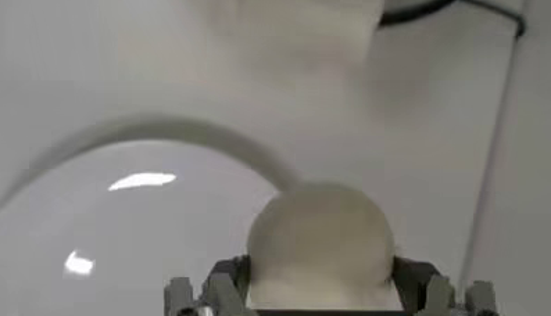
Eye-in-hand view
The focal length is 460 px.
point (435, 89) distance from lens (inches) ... 19.1
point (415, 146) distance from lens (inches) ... 18.9
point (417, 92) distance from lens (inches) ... 19.0
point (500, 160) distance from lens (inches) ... 19.3
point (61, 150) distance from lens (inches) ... 16.5
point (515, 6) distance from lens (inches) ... 20.0
